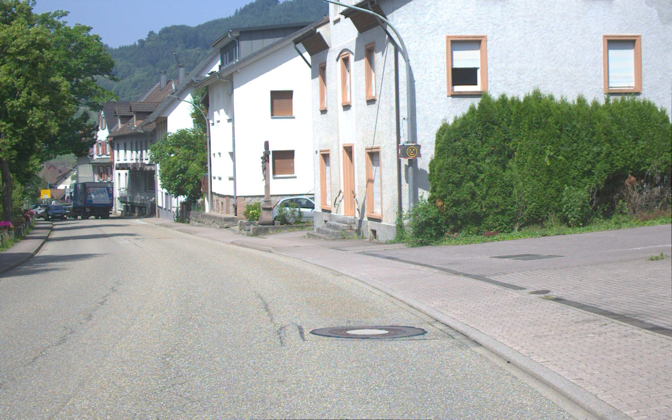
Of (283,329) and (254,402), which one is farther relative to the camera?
(283,329)

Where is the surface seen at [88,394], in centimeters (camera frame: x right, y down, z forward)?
(-186, 142, 907)

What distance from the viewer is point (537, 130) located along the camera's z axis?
3096 centimetres

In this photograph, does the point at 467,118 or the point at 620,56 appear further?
the point at 620,56

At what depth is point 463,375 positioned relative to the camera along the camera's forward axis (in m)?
9.97

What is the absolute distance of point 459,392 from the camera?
917cm

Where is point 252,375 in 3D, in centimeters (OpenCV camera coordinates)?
(-68, 142, 1008)

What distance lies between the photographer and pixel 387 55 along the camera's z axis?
3647cm

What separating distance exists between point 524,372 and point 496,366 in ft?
1.06

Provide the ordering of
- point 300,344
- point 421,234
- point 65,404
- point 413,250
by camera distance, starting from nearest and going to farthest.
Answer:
point 65,404, point 300,344, point 413,250, point 421,234

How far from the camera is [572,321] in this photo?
1292 centimetres

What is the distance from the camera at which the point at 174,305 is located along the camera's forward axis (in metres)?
16.3

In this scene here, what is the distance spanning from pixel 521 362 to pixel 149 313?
19.6ft

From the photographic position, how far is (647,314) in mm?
12946

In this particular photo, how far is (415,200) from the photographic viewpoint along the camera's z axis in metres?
35.3

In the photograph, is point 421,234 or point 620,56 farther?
point 620,56

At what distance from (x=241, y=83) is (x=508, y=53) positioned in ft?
87.6

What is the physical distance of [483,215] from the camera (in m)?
30.7

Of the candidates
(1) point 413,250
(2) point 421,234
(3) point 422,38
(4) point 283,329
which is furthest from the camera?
(3) point 422,38

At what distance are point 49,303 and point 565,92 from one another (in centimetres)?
2232

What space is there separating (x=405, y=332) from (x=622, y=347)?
2958 millimetres

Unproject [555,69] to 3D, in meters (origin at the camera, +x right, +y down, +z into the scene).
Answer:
(6.67, -4.08, 36.03)

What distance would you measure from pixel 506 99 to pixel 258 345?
20502 millimetres
